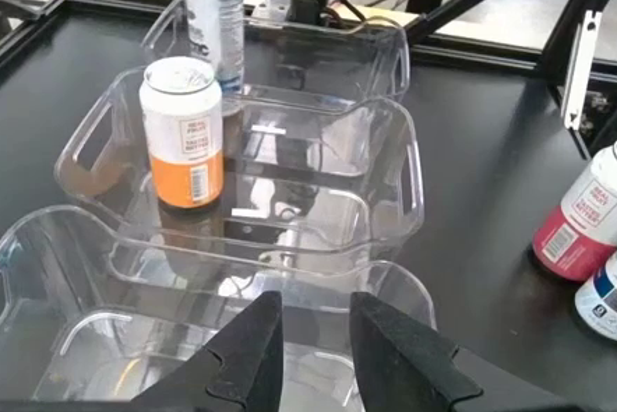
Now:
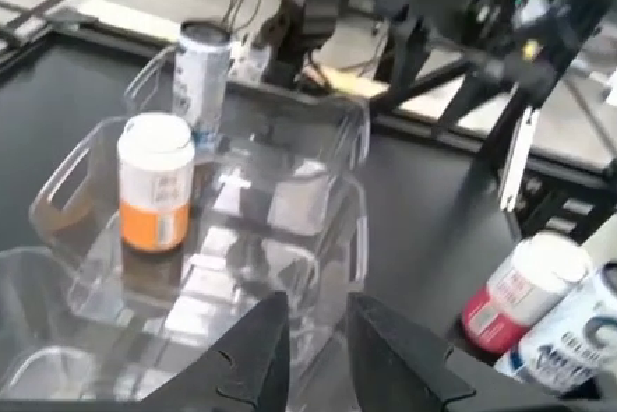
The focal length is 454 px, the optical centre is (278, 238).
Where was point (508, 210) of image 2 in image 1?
[574, 128]
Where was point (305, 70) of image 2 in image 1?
[330, 7]
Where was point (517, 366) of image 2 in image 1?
[604, 292]
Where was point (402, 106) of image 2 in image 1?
[441, 30]
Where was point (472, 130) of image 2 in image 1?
[522, 47]
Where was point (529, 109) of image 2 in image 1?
[590, 12]
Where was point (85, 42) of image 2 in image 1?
[100, 8]
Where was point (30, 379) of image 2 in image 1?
[80, 346]
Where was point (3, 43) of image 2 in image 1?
[19, 20]
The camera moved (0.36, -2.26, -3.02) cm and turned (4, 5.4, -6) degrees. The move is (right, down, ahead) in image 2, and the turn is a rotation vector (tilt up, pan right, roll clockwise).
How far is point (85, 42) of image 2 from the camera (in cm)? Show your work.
Match in image 1: (100, 8)
Lens distortion: small
Without the rotation = (100, 8) rotated by (-4, -5.4, 6) degrees = (80, 19)
Disparity in y = 19 - 42 = -23 px
Pixels from centre = 19 - 238 = -219 px
Depth = (focal length * move down - pixels from centre * move ahead) / disparity = (454 * (-2.26) - (-219) * (-3.02)) / (-23) = (-1026.04 - 661.38) / (-23) = -1687.42 / (-23) = 73.4 cm
